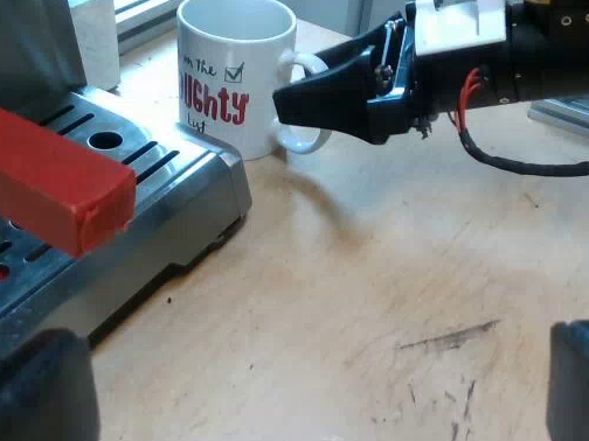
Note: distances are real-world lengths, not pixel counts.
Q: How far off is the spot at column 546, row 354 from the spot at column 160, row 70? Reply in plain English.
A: The vector from the spot at column 160, row 70 to the spot at column 546, row 354 has a length of 38.7 cm.
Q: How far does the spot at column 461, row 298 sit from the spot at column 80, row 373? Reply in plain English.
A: The segment joining the spot at column 80, row 373 and the spot at column 461, row 298 has a length of 34.0 cm.
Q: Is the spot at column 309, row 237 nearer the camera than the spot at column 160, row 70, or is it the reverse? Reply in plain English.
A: Between the spot at column 309, row 237 and the spot at column 160, row 70, the lens is nearest to the spot at column 309, row 237.
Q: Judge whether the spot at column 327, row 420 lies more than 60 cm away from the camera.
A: No.
